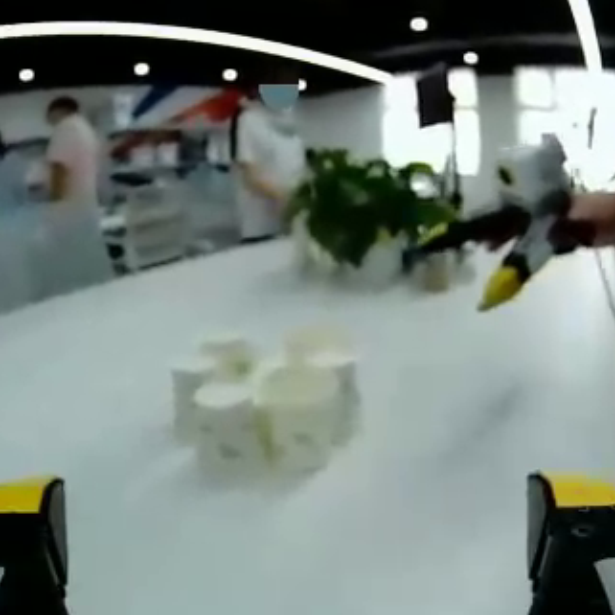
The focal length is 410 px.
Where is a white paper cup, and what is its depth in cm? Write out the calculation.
Position in the image: (225, 414)
Edge pixels: (194, 425), (259, 425)
Apparent span = 259 - 194 = 65 px
Physical span ~ 6.0 cm
Depth = focal length * physical span / apparent span = 410 * 6.0 / 65 = 37.8 cm
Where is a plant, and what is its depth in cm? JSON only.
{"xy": [357, 204], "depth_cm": 80.3}
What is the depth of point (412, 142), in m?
4.869
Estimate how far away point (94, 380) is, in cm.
56.7
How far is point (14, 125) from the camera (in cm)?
367.4
